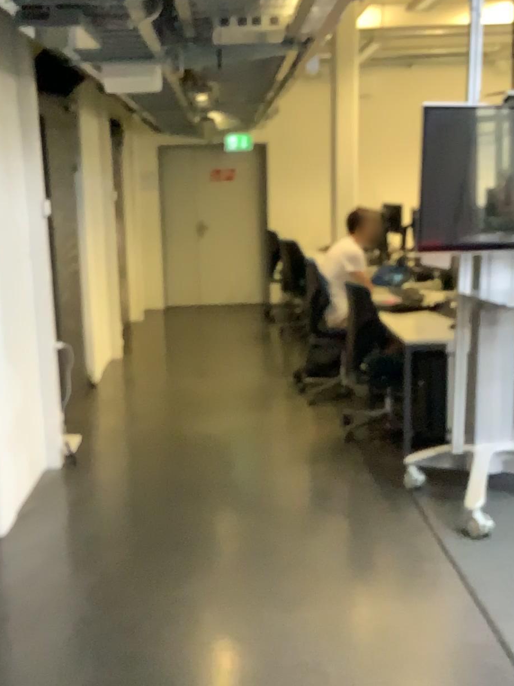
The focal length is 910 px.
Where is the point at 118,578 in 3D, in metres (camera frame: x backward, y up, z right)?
(-3.63, -0.95, -0.56)

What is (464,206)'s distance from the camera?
4.14 meters

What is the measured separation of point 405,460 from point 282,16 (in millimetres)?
2516

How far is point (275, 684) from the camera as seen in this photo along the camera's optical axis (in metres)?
2.87

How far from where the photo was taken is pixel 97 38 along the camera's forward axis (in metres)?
3.32

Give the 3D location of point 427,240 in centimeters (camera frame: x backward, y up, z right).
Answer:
(-413, 46, 76)

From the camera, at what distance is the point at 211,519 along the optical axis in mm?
4246

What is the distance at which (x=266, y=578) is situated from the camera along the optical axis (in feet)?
11.9

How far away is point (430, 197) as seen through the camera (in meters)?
4.07

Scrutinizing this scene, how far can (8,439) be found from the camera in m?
4.34

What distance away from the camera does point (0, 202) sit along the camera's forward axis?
414cm

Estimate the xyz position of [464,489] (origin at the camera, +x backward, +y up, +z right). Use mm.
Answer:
(-4339, -697, 985)

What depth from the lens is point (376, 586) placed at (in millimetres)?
3535

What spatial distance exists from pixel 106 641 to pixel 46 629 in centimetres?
25
